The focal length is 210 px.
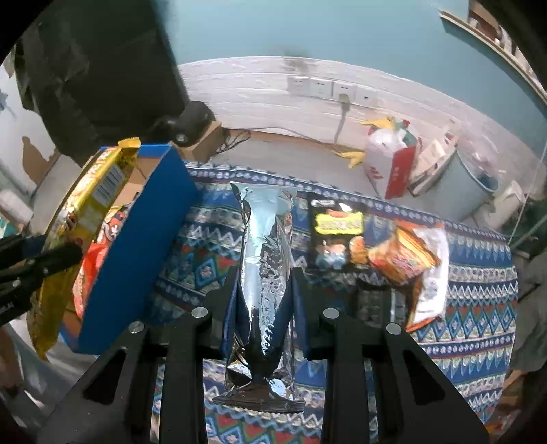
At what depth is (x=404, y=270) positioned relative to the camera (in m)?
0.21

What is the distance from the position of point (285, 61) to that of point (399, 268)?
0.75 m

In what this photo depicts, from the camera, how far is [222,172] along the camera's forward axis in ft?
1.17

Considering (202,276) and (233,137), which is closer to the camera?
(202,276)

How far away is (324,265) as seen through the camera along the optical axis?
0.26m

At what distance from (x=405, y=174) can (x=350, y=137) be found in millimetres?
294

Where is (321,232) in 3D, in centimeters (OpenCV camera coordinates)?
(7.4, 1.4, 26.8)

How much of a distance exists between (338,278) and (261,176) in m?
0.19

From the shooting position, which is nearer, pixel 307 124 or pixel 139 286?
pixel 139 286

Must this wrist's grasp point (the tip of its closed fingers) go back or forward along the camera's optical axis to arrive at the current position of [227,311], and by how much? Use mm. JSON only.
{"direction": "back", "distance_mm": 49}

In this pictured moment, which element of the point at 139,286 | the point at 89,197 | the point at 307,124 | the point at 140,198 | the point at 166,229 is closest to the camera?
the point at 89,197

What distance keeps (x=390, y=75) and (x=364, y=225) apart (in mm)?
607

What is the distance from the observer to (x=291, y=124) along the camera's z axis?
0.85 metres

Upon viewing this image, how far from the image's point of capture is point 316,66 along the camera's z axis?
57.7cm

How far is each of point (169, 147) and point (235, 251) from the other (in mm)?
174

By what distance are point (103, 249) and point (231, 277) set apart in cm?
22.3

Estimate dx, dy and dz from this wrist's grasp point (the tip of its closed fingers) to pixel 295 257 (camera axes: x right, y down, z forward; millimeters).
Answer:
(40, 12, 154)

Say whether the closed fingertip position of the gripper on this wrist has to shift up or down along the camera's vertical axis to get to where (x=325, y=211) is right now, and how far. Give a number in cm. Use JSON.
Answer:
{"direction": "up", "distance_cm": 5.0}

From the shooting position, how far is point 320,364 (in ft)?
0.70

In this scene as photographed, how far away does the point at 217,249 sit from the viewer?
0.28 meters

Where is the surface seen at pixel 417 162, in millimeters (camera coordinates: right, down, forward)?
(596, -231, 644)

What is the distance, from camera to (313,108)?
0.74m

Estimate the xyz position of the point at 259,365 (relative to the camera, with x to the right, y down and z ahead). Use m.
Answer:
(-0.003, 0.067, 0.081)

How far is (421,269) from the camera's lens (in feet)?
0.65

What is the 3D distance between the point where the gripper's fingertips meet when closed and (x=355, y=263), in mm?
172

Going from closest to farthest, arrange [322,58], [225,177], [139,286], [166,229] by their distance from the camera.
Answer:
1. [139,286]
2. [166,229]
3. [225,177]
4. [322,58]
